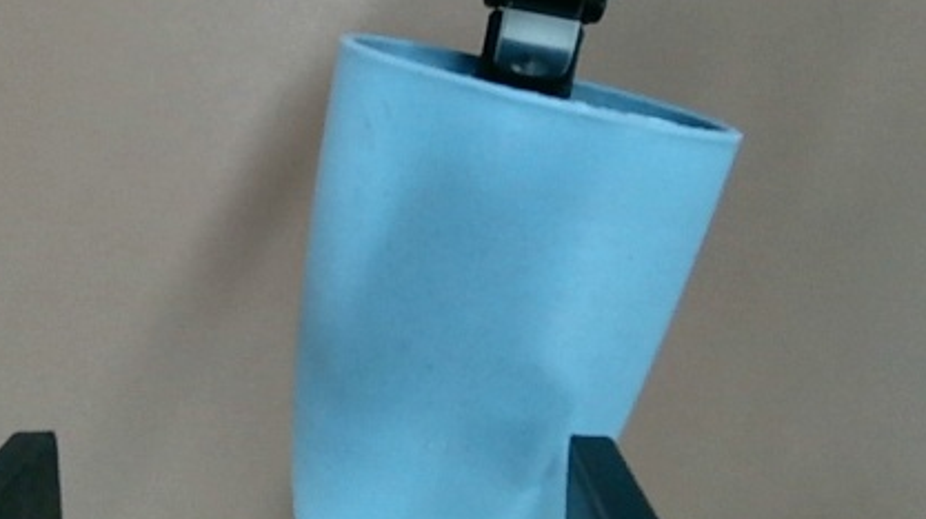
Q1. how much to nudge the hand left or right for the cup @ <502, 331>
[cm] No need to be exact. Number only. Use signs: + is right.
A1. +3

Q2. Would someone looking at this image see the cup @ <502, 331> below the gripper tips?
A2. no

